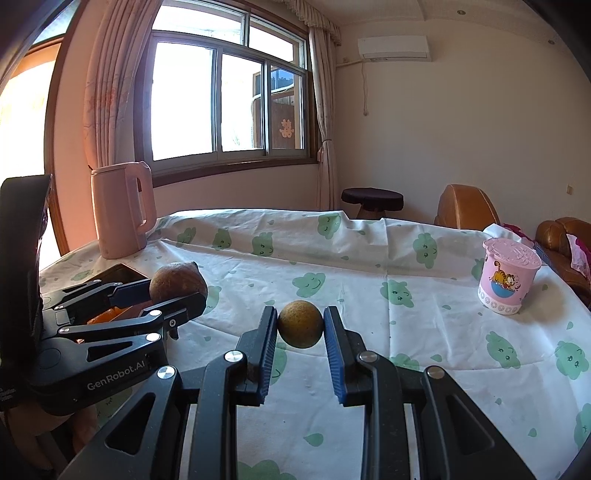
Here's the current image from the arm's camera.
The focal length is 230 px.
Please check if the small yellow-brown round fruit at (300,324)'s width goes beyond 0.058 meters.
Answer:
no
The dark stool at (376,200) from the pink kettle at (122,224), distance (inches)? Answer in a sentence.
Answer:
Taking depth into account, the dark stool at (376,200) and the pink kettle at (122,224) are 73.2 inches apart.
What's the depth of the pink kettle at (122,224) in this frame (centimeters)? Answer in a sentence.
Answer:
The estimated depth of the pink kettle at (122,224) from the camera is 39.7 centimeters.
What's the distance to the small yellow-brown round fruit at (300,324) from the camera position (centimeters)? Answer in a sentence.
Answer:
The distance between the lens and the small yellow-brown round fruit at (300,324) is 11.1 centimeters.
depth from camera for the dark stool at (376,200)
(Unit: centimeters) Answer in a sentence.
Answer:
The camera is separated from the dark stool at (376,200) by 185.6 centimeters.
